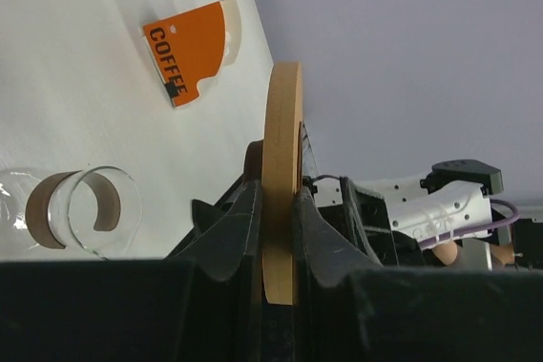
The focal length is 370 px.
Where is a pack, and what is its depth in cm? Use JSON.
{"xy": [191, 51], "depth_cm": 52.4}
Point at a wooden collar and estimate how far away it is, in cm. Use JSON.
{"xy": [39, 212], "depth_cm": 29.3}
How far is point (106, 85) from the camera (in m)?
0.47
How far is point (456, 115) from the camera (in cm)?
86.5
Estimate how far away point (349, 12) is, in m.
0.84
